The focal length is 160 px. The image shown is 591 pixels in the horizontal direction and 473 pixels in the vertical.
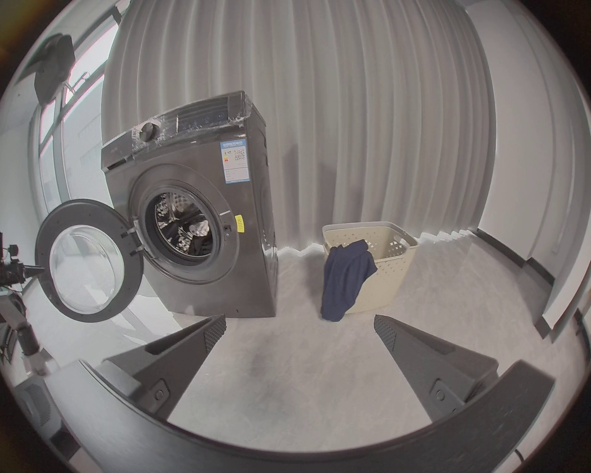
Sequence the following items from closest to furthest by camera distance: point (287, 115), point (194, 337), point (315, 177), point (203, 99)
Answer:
1. point (194, 337)
2. point (203, 99)
3. point (287, 115)
4. point (315, 177)

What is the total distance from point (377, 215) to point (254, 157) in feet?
3.262

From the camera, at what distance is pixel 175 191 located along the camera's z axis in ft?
1.314

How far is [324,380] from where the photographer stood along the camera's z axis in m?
0.441

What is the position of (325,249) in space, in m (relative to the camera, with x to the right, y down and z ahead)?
(0.123, 0.056, 0.660)

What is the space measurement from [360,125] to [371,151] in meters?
0.175

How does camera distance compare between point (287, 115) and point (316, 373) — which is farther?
point (287, 115)

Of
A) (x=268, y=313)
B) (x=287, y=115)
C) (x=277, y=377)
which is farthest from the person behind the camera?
(x=287, y=115)

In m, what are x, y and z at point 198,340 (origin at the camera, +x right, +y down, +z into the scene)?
(-0.052, 0.056, 0.067)

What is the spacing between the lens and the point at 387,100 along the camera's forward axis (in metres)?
0.718

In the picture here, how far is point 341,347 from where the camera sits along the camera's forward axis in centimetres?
55.0

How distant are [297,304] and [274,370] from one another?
0.341m

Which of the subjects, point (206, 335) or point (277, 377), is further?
point (277, 377)

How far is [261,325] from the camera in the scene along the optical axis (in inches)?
26.23

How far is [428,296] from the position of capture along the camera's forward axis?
706mm

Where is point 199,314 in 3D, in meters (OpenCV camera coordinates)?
(-0.477, 0.393, 0.673)

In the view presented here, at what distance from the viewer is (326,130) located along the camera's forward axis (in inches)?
33.01

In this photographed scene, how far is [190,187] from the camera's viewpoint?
1.342 feet

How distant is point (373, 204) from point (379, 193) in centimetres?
8.4

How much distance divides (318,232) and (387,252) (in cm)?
53.8

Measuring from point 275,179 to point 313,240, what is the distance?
54.6 centimetres

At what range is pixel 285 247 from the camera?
119.6cm

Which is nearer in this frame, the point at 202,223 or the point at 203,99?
the point at 203,99
